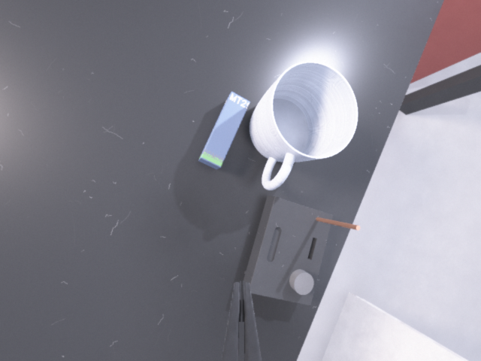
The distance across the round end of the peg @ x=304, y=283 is 26 mm.
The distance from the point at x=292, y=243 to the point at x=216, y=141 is 153 mm.
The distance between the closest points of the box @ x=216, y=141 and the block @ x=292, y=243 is 75 mm.
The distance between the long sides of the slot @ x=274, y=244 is 9 mm.
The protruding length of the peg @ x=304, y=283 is 12 mm.
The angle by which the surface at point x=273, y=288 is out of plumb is 90°.
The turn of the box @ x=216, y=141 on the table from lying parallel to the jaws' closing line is 66°.
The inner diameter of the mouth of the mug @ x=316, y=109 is 94 mm.
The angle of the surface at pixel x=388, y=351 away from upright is 0°.
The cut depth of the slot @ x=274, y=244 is 3 mm.
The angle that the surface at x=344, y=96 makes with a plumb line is 0°.
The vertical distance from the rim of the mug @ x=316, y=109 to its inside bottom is 84 mm.
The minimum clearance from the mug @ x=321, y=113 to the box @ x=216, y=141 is 9 mm.
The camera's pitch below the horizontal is 75°.
